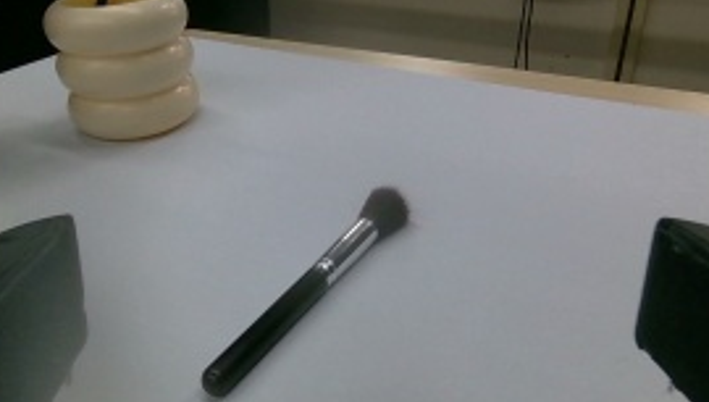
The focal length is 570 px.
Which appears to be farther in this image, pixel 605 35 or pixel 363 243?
pixel 605 35

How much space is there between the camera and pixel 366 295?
265 millimetres

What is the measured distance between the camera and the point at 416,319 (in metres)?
0.251

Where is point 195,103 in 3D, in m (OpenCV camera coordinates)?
(-0.126, -0.077, 0.442)

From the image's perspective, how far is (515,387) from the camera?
0.218m

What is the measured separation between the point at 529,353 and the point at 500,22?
145.4 cm

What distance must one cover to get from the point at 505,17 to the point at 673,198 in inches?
52.07

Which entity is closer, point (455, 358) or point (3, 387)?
point (3, 387)

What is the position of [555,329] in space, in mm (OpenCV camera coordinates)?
(82, 53, 244)

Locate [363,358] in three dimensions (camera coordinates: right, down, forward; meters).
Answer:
(0.003, 0.064, 0.232)

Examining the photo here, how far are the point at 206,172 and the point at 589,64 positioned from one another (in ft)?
4.505

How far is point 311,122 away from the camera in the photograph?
17.13 inches

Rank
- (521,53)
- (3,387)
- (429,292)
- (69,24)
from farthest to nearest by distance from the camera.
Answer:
(521,53) → (69,24) → (429,292) → (3,387)

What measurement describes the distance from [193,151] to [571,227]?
9.86 inches

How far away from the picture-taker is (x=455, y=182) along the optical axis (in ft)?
1.152

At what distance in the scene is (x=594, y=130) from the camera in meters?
0.410

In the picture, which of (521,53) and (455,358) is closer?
(455,358)

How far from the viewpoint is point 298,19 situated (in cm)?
182.7

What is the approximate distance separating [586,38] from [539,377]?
4.730ft

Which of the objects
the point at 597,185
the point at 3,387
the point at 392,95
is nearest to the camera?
the point at 3,387

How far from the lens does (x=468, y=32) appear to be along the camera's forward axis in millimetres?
1602

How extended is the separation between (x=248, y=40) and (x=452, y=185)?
0.456m

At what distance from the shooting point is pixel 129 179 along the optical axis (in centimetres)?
36.7
